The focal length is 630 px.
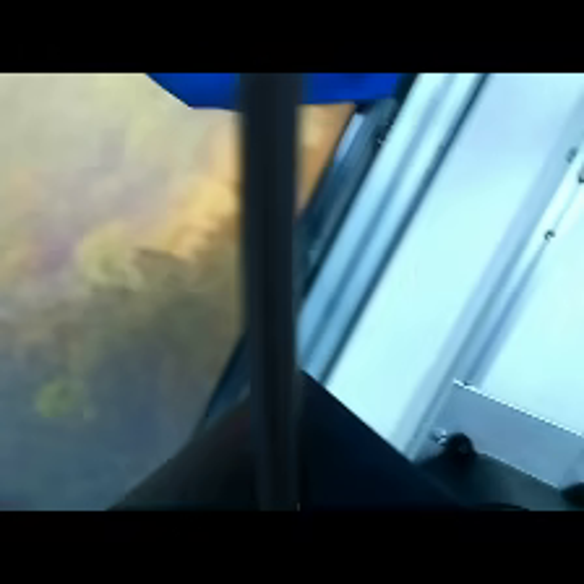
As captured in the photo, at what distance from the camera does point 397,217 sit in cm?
43.3

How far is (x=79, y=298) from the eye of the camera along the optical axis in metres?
0.436

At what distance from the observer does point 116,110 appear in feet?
1.339

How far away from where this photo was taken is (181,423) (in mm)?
458

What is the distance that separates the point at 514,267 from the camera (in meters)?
0.434

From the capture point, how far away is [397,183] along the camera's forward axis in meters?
0.429

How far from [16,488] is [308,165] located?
0.322m

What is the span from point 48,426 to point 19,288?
104mm

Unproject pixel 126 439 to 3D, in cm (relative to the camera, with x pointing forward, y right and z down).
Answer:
(46.1, -10.8, 10.2)

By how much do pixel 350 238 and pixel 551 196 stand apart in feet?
0.453

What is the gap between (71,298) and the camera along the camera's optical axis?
43.6 cm

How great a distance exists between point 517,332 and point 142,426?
0.916 ft

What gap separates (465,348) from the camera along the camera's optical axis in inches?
17.71

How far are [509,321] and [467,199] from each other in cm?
9.2

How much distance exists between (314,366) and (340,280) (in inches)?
2.60

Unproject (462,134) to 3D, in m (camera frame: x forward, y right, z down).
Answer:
(0.421, 0.128, -0.113)

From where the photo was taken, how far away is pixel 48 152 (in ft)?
1.357

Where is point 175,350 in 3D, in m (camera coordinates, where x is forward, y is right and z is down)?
(0.446, -0.069, 0.035)
